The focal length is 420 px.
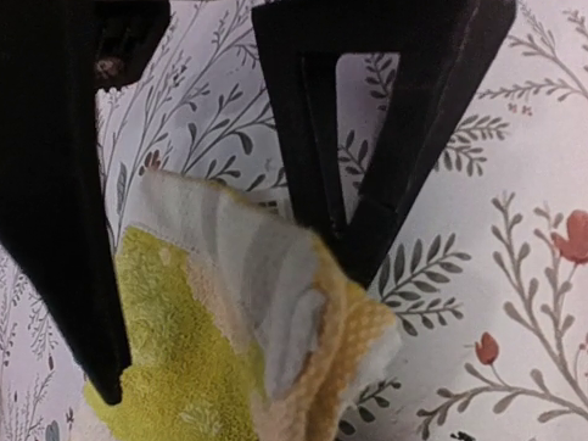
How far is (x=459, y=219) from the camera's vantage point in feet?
0.308

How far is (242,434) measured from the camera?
3.89 inches

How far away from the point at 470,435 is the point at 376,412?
2.3 cm

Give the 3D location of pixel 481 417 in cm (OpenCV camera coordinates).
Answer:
(4.0, 4.2, 7.6)

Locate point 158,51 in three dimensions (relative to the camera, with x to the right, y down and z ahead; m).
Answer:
(-0.077, -0.096, 0.215)

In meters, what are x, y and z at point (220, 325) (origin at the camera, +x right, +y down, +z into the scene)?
(-0.020, 0.028, 0.109)

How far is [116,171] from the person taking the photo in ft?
0.647

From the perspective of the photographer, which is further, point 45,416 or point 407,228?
point 45,416

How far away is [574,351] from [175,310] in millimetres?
105

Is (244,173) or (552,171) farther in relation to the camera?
(244,173)

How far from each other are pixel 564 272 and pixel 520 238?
13mm

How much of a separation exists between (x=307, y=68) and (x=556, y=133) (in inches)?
2.50

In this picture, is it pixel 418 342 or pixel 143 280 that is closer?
pixel 418 342

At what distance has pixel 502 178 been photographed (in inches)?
3.56

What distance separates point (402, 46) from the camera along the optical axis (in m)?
0.074

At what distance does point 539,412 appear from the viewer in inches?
2.74

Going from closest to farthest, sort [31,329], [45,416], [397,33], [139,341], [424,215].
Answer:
[397,33], [424,215], [139,341], [45,416], [31,329]

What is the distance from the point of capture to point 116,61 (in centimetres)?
12.9

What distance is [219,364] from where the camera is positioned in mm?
107

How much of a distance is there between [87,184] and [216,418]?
0.290 ft

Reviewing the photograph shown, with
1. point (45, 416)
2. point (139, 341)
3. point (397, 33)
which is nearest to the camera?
point (397, 33)

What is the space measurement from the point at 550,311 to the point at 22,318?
10.83 inches

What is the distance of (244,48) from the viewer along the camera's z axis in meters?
0.166
